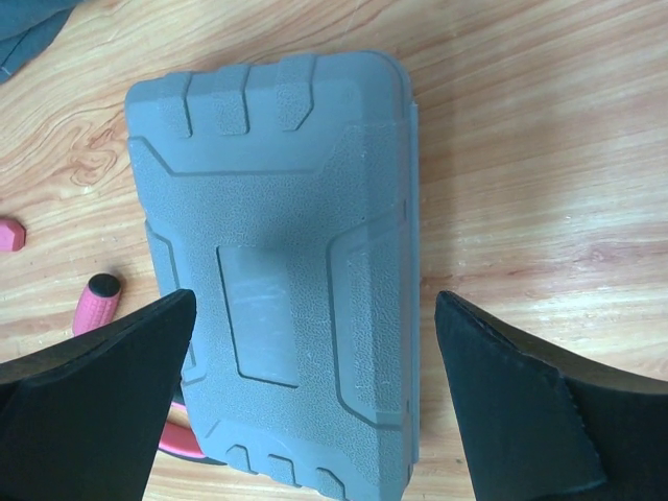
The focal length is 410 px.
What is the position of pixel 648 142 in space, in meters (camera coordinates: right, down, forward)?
(0.113, -0.038, 0.143)

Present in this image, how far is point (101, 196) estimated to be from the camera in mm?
252

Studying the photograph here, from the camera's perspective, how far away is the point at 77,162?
250 millimetres

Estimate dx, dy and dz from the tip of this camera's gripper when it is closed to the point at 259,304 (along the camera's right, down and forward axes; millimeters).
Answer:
(-23, 4, 20)

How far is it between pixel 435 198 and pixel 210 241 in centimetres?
9.8

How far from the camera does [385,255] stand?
142 millimetres

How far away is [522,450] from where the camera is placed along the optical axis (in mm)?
84

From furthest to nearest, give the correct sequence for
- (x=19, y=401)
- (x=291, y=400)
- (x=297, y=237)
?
(x=291, y=400)
(x=297, y=237)
(x=19, y=401)

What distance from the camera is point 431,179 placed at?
0.575ft

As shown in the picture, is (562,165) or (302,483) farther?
(302,483)

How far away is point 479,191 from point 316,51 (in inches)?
3.64

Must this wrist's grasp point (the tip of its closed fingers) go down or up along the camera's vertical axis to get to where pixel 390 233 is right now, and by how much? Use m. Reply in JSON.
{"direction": "up", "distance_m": 0.024}

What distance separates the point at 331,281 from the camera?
152 millimetres

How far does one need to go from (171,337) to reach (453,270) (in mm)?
122

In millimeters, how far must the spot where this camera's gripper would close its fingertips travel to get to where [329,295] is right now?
8

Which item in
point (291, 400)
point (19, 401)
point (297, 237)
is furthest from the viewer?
point (291, 400)

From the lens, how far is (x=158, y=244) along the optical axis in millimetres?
179

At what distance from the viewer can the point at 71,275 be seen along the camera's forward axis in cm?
28.8

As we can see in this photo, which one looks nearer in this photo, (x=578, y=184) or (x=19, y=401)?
(x=19, y=401)

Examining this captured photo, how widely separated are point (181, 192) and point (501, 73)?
5.27 inches

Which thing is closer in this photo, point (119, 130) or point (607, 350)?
point (607, 350)

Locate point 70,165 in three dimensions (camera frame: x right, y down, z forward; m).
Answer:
(-0.164, -0.052, 0.254)

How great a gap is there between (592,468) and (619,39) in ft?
0.463

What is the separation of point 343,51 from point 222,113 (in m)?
0.062

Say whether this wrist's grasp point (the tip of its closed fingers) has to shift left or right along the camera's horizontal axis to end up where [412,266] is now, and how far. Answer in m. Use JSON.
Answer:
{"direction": "right", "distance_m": 0.038}

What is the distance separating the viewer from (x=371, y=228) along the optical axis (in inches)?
5.48

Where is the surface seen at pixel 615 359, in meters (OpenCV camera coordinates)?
(0.121, 0.048, 0.171)
